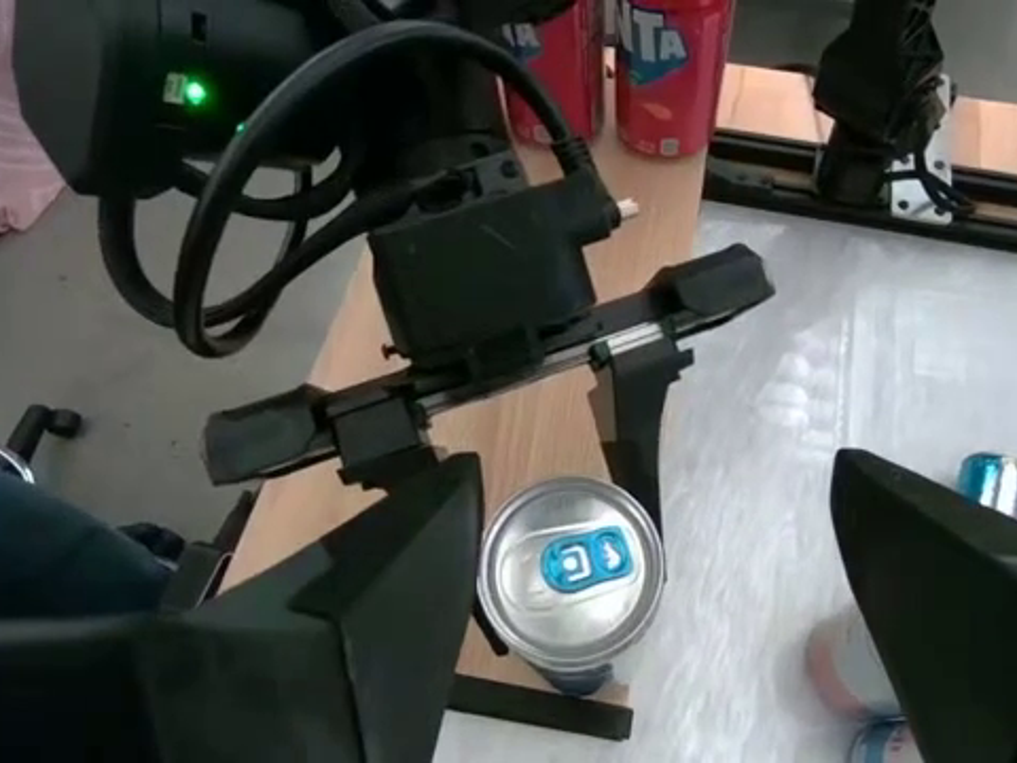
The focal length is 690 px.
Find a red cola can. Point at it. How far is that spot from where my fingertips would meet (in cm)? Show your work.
Where the fingertips would meet: pixel (661, 499), depth ≈ 10.9 cm
Red cola can: pixel (672, 30), depth ≈ 36.2 cm
Ahead = object depth - fingertip depth = 36.2 - 10.9 = 25.3 cm
Right of the fingertips ≈ 3.1 cm
Down from the fingertips ≈ -20.4 cm
Total distance = √(ahead² + right² + down²) = √(25.3² + 3.1² + (-20.4)²) = 32.6 cm
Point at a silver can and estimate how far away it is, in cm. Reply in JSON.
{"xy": [1003, 480], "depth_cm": 43.9}
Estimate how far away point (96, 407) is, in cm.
145.5
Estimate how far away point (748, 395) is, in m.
0.534
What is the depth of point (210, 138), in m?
0.175
